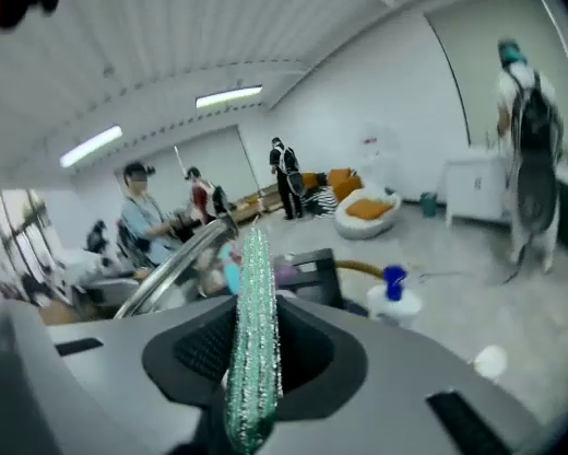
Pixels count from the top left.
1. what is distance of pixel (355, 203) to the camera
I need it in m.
~2.28 m.
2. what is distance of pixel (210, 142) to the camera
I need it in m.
~3.72 m.
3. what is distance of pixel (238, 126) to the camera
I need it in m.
~3.85 m.
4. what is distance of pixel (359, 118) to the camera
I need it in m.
~2.31 m.
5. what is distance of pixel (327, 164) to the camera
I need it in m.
~3.43 m.
